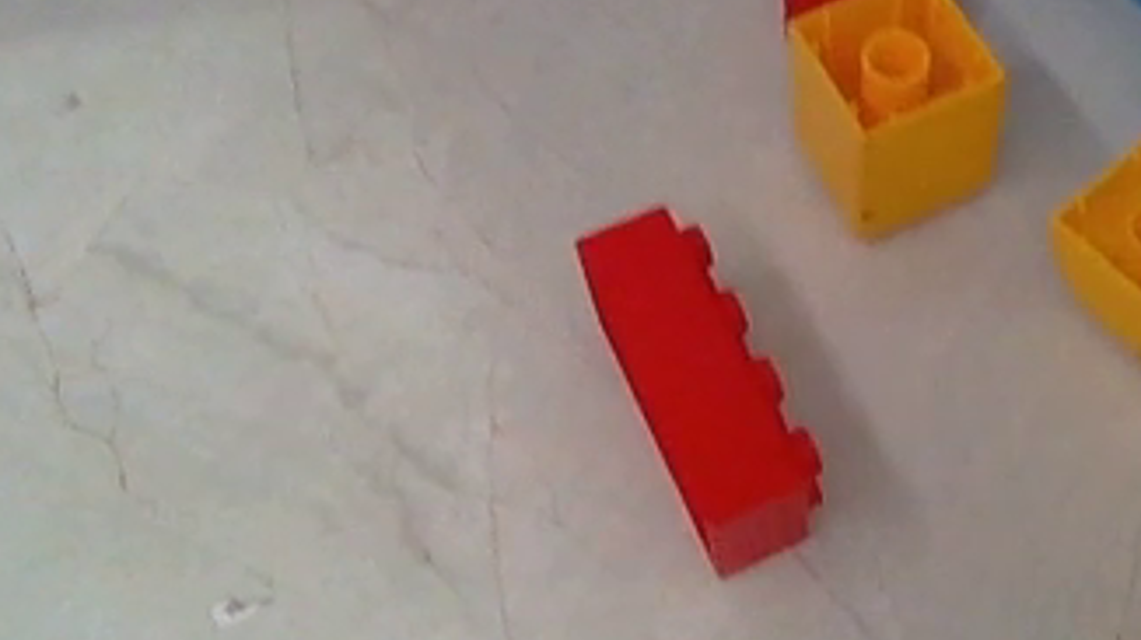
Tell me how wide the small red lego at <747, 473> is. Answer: approximately 2.3 centimetres
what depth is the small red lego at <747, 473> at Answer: approximately 24.0 centimetres
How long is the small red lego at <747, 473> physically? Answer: approximately 6.8 centimetres
